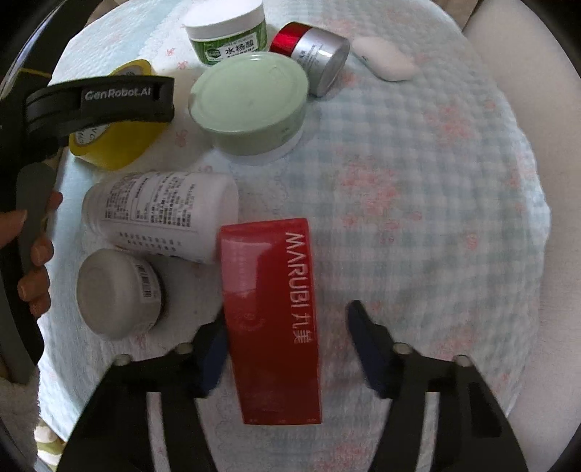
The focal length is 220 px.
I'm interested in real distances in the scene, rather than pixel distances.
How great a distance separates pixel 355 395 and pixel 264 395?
6.3 centimetres

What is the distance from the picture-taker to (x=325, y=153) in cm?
12.8

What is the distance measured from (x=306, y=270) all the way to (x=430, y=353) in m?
0.112

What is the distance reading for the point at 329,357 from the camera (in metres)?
0.117

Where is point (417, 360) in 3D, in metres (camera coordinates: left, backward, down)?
(-0.048, -0.067, 0.044)

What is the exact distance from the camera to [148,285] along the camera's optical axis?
10.3 cm

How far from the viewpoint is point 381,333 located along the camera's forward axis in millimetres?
85

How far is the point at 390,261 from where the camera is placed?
0.402 ft

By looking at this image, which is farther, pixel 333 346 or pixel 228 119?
pixel 333 346

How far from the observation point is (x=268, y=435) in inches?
4.38

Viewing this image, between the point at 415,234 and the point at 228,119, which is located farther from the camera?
the point at 415,234

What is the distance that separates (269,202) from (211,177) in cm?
3.9

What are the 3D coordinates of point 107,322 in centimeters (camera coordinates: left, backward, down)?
(8.8, -7.5, 3.7)

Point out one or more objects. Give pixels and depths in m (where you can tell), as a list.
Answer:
- white bottle (160, 217): 0.090 m
- red MARUBI box (272, 320): 0.092 m
- white case (389, 57)
- small grey-lidded jar (116, 291)

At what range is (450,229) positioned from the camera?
124 millimetres

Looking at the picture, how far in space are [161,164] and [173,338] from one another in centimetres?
11.6

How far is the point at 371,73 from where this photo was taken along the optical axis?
0.129 meters
